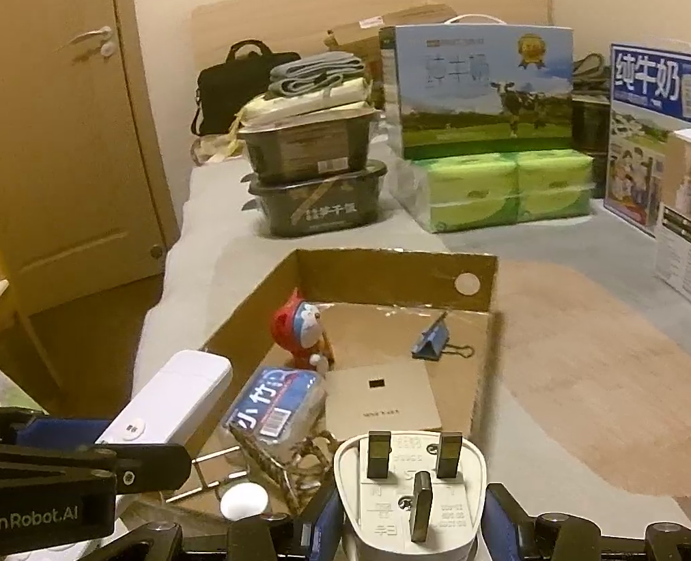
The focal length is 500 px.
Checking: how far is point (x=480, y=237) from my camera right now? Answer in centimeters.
68 centimeters

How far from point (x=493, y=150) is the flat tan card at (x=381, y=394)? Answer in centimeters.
48 centimeters

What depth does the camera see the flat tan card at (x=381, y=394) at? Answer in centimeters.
40 centimeters

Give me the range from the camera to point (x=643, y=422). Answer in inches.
13 inches

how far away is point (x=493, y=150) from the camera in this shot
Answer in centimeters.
73 centimeters

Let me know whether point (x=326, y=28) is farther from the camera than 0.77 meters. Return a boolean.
True

